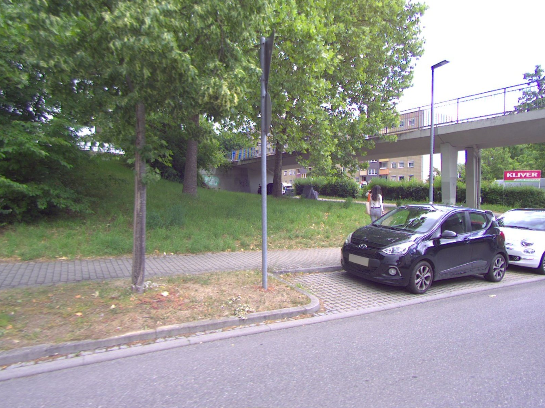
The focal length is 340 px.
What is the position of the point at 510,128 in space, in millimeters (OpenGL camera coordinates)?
(10860, 3347, -15753)

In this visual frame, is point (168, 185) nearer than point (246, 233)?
No

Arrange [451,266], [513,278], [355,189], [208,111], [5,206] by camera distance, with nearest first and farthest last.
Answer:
[208,111] < [451,266] < [513,278] < [5,206] < [355,189]

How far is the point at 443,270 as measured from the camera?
6247 mm

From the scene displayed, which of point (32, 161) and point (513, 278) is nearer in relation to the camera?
point (513, 278)

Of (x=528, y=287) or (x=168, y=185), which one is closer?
(x=528, y=287)

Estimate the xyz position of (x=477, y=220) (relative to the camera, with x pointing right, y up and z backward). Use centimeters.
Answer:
(464, -37, -777)

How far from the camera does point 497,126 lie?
52.5ft

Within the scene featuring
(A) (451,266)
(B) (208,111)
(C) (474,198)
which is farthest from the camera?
(C) (474,198)

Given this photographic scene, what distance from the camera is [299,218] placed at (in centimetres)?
1175

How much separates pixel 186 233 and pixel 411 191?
22448 mm

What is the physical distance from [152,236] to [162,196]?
5141 millimetres

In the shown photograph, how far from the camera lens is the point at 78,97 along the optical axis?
4.03 metres

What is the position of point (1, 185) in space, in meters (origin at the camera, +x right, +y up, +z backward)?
(-6.23, 0.41, -7.49)

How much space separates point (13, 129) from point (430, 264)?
9.17m

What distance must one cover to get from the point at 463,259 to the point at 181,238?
19.8 feet

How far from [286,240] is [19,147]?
22.4 ft

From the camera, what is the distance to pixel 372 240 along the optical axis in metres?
6.17

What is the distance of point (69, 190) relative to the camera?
881 cm

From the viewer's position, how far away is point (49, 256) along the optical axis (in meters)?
6.17

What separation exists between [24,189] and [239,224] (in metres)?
5.63

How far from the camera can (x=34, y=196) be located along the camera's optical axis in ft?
26.1

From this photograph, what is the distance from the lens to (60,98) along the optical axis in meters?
3.91
